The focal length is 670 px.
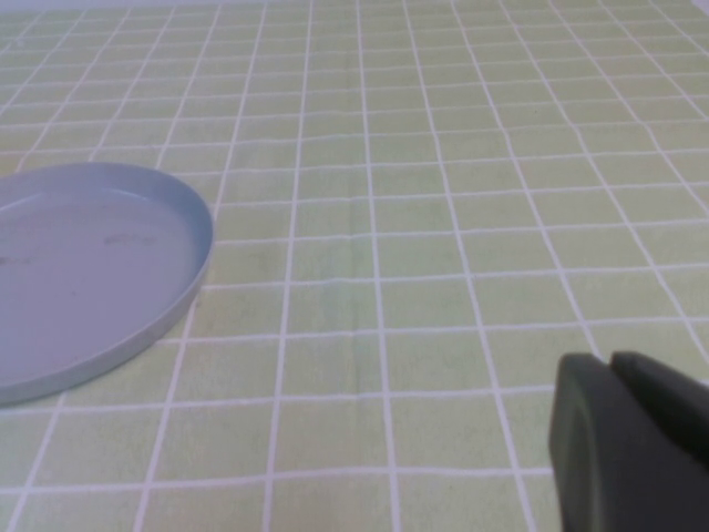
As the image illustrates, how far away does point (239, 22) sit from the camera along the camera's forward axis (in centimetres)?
69.8

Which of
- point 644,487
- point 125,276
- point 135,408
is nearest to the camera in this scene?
point 644,487

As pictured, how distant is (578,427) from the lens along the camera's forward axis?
105 mm

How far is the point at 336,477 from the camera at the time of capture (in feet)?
0.896

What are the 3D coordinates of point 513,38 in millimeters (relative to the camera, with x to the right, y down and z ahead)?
(148, -223, 624)

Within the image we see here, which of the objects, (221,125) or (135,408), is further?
(221,125)

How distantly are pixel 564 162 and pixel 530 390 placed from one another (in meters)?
0.206

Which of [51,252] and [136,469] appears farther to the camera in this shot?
[51,252]

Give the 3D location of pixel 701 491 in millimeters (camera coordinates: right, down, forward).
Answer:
(38, 23, 73)

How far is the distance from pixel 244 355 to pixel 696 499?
272mm

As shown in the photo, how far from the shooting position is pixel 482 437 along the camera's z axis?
284 millimetres

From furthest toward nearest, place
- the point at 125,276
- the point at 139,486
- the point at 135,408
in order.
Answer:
the point at 125,276 → the point at 135,408 → the point at 139,486

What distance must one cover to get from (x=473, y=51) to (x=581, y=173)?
219mm

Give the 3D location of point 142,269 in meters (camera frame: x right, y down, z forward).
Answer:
(-0.119, -0.006, 0.382)

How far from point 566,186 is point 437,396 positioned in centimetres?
19.5

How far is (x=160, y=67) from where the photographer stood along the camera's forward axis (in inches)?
24.28

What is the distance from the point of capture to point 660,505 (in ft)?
0.230

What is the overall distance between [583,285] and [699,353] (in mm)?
65

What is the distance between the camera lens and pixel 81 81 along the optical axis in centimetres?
59.9

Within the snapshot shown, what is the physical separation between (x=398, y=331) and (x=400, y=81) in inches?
11.88

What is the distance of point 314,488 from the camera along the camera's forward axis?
0.270 m

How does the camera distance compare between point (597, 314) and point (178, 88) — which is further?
point (178, 88)

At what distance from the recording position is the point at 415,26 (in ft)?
2.175
